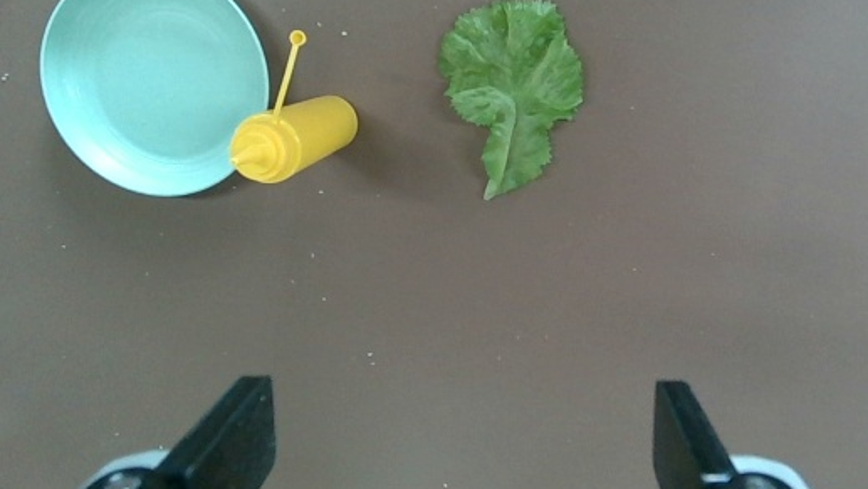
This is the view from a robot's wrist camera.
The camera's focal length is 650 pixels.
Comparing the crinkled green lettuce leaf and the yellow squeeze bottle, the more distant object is the crinkled green lettuce leaf.
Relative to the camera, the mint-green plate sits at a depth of 56.3 cm.
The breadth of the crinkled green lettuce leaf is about 11.0 cm.
